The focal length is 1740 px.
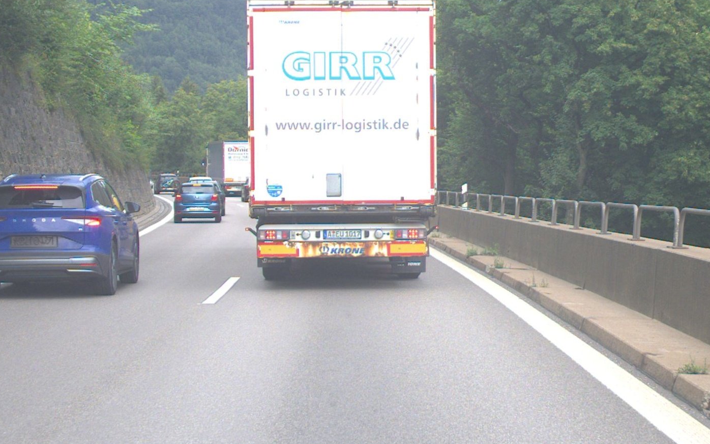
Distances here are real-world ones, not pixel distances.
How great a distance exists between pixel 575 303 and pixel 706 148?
117ft

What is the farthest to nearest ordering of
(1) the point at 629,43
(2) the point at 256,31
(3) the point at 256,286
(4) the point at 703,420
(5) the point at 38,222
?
1. (1) the point at 629,43
2. (3) the point at 256,286
3. (2) the point at 256,31
4. (5) the point at 38,222
5. (4) the point at 703,420

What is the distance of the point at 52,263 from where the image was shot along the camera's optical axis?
837 inches

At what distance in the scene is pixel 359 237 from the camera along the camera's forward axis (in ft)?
76.5

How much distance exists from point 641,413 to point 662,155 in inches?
1899

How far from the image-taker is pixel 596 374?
13.5 metres

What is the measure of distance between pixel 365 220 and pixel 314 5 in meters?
4.90

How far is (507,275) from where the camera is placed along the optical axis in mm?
27042

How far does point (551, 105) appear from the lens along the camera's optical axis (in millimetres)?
65101

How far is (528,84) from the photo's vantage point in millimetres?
63222

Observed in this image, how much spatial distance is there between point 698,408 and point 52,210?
11.6 meters

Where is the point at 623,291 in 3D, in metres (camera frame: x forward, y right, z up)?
(20.12, 3.10, -0.80)

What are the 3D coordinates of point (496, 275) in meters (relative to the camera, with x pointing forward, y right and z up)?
(27.02, 2.19, -0.82)

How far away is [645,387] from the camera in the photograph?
496 inches

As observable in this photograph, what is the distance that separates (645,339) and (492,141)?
63.6m

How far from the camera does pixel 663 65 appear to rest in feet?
173

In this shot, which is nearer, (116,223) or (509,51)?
(116,223)

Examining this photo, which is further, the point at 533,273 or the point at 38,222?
the point at 533,273

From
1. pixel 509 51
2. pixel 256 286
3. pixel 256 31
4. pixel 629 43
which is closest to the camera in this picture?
pixel 256 31

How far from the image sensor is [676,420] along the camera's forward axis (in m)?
10.9

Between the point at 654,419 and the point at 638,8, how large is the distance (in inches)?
1704

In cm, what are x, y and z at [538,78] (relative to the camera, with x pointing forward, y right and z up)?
(6304, 666, 516)

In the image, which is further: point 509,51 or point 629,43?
point 509,51
